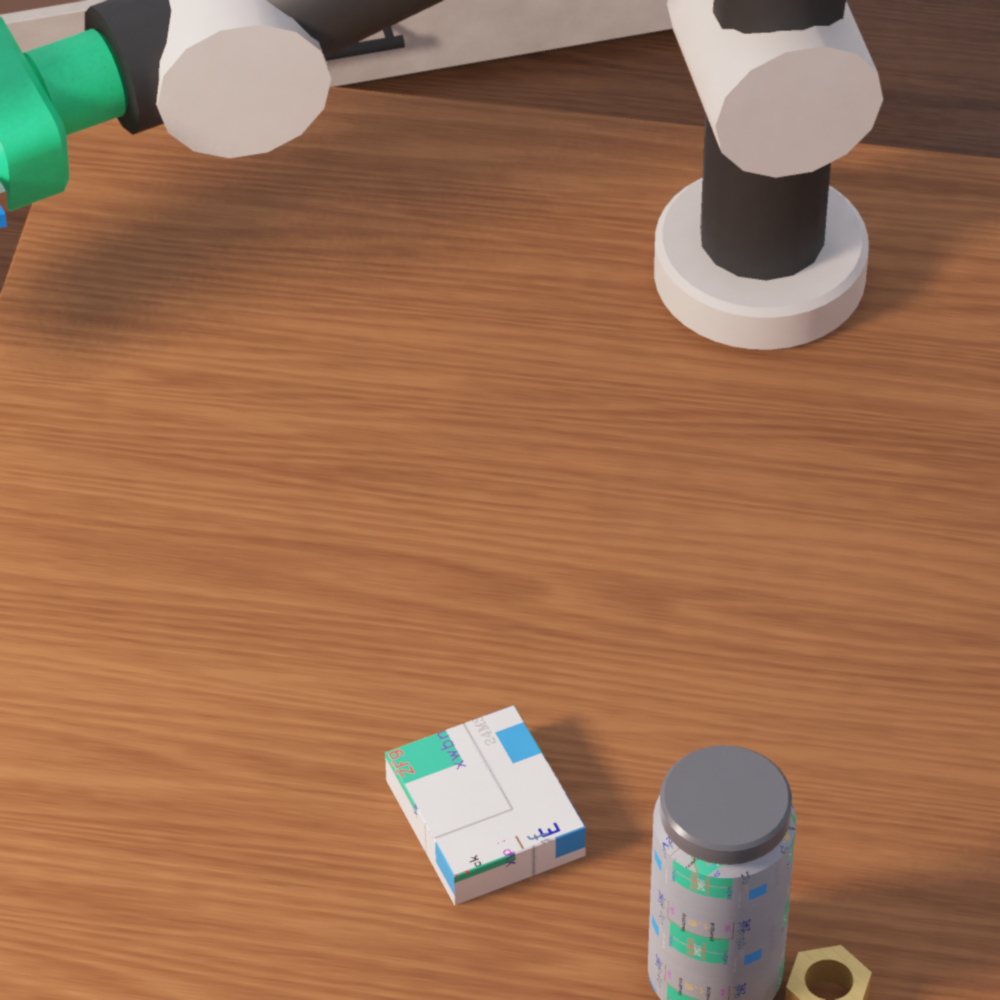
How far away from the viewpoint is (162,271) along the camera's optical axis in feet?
7.494

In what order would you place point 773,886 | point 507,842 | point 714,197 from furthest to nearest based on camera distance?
point 714,197 > point 507,842 > point 773,886

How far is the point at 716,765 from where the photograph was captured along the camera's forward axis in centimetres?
184.6

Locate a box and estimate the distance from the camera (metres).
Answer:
(485, 804), 1.988 metres

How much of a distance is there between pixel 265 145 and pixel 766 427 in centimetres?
33.5

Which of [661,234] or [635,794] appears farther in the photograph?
[661,234]

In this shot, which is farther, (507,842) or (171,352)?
(171,352)

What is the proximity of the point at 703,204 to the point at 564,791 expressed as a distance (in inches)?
15.95

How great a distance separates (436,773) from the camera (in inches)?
78.80

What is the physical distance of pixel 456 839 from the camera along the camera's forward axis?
1973 mm

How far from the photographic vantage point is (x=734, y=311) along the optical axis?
2.214 meters

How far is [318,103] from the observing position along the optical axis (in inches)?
82.51

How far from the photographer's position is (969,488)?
2.165 metres

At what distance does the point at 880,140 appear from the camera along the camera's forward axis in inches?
126.88

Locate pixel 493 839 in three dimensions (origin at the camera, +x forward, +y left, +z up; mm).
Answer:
(1973, 3, -176)

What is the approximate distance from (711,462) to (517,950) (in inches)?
13.95

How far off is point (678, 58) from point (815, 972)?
149.2cm

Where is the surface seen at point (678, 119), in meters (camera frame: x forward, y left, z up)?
(3.242, -0.152, 0.324)
